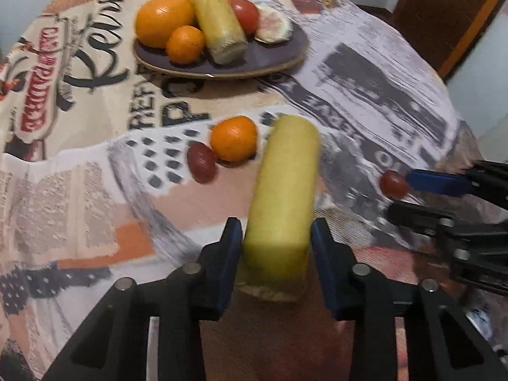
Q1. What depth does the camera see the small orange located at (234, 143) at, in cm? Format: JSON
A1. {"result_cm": 14.7}

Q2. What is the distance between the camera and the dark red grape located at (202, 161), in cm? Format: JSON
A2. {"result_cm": 14.3}

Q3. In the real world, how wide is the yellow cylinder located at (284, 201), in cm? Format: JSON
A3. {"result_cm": 3.4}

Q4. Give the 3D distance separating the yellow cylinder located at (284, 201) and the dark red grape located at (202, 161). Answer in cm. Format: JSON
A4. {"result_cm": 6.0}

